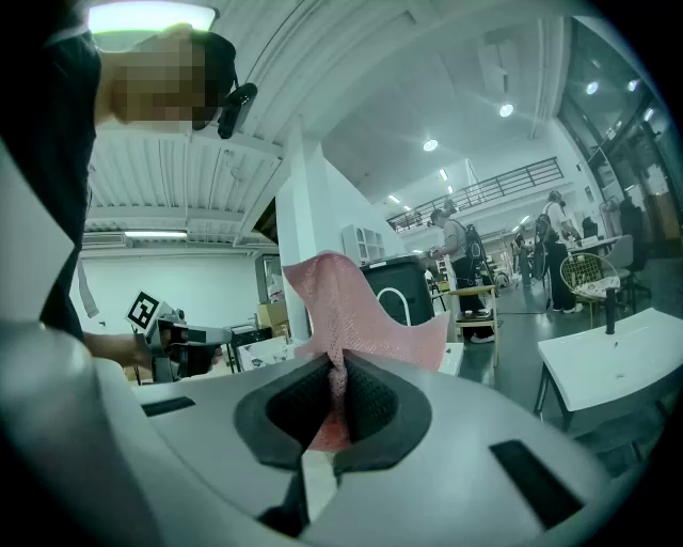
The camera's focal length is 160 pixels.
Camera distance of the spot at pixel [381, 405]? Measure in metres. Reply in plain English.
I'd say 0.06 m.
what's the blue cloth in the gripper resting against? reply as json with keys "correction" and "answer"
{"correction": "the cloth is pink, not blue", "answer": "the gripper's dark textured fingers"}
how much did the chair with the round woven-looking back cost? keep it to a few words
can't tell from the photo
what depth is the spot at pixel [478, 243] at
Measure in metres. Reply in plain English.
That's 1.43 m.
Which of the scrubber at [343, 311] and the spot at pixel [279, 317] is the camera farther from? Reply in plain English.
It would be the spot at pixel [279, 317].
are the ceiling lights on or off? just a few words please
they're on
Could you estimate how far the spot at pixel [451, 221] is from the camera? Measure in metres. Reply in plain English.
Its depth is about 1.59 m.
